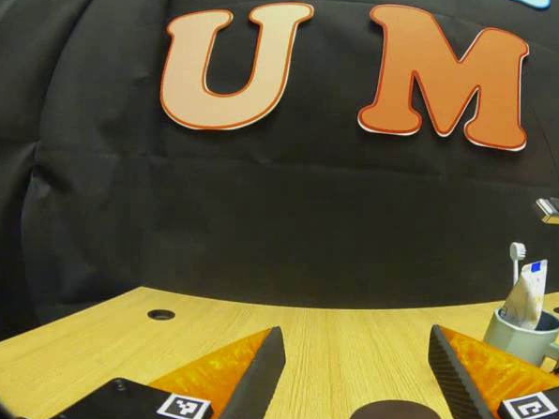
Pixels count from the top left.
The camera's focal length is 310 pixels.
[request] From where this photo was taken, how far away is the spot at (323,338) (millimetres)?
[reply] approximately 465 mm
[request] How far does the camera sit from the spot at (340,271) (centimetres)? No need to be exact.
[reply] approximately 58 cm
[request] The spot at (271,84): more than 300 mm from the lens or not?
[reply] yes
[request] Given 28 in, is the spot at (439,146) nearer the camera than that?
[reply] yes
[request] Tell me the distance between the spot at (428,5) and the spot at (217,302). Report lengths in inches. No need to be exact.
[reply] approximately 33 in
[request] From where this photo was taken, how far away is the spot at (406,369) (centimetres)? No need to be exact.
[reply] approximately 34 cm
